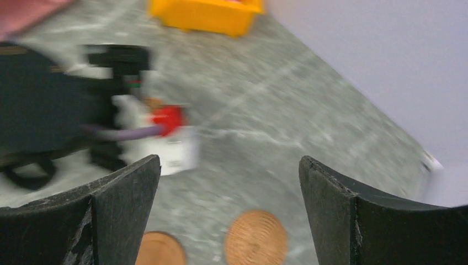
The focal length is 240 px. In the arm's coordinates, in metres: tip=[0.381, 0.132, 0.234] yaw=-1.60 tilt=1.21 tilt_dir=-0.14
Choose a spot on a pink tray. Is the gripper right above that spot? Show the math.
Pink tray: pixel (21, 12)
Spot straight below the gripper: (193, 190)
Gap right in the picture ≈ -0.269 m
Gap up in the picture ≈ 0.249 m
Picture right, in the arm's axes = (cos(yaw), sin(yaw)) = (cos(-1.60), sin(-1.60)) = (-0.029, -1.000)
Picture up, in the arm's axes = (-sin(yaw), cos(yaw)) = (1.000, -0.029)
Move = gap right × picture right + gap up × picture up = -0.269 × (-0.029, -1.000) + 0.249 × (1.000, -0.029) = (0.257, 0.262) m
New position = tip + move = (0.381, 0.132) + (0.257, 0.262) = (0.638, 0.394) m
Distance to move = √(0.257² + 0.262²) = 0.367 m
Lined up (within 0.02 m)? 0.367 ≥ 0.02, so no
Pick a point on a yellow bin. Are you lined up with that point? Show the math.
Yellow bin: pixel (223, 16)
Spot straight below the gripper: (193, 190)
Gap right in the picture ≈ 0.026 m
Gap up in the picture ≈ 0.278 m
Picture right, in the arm's axes = (cos(yaw), sin(yaw)) = (cos(-1.60), sin(-1.60)) = (-0.029, -1.000)
Picture up, in the arm's axes = (-sin(yaw), cos(yaw)) = (1.000, -0.029)
Move = gap right × picture right + gap up × picture up = 0.026 × (-0.029, -1.000) + 0.278 × (1.000, -0.029) = (0.277, -0.034) m
New position = tip + move = (0.381, 0.132) + (0.277, -0.034) = (0.658, 0.098) m
Distance to move = √(0.277² + (-0.034)²) = 0.279 m
Lined up (within 0.02 m)? 0.279 ≥ 0.02, so no
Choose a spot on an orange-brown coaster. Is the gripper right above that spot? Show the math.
Orange-brown coaster: pixel (255, 244)
Spot straight below the gripper: (193, 190)
Gap right in the picture ≈ 0.096 m
Gap up in the picture ≈ -0.075 m
Picture right, in the arm's axes = (cos(yaw), sin(yaw)) = (cos(-1.60), sin(-1.60)) = (-0.029, -1.000)
Picture up, in the arm's axes = (-sin(yaw), cos(yaw)) = (1.000, -0.029)
Move = gap right × picture right + gap up × picture up = 0.096 × (-0.029, -1.000) + (-0.075) × (1.000, -0.029) = (-0.078, -0.094) m
New position = tip + move = (0.381, 0.132) + (-0.078, -0.094) = (0.303, 0.038) m
Distance to move = √((-0.078)² + (-0.094)²) = 0.122 m
Lined up (within 0.02 m)? 0.122 ≥ 0.02, so no
